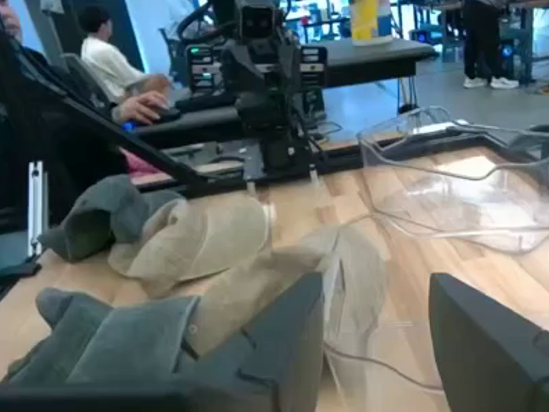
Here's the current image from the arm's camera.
- the spot at pixel x=203, y=129 depth value: 1047 mm
- the spot at pixel x=63, y=52 depth: 3868 mm
- far object the spot at pixel x=167, y=165 vs the spot at pixel x=344, y=401: The spot at pixel x=167, y=165
- depth reading for the spot at pixel x=368, y=140: 870 mm
- the spot at pixel x=297, y=83 z-depth: 582 mm
- Euclidean the spot at pixel x=167, y=165–the spot at pixel x=368, y=140: 374 mm
- the spot at pixel x=546, y=101 z-depth: 3654 mm
- 3D dist the spot at pixel x=297, y=83 to the spot at pixel x=203, y=129: 501 mm
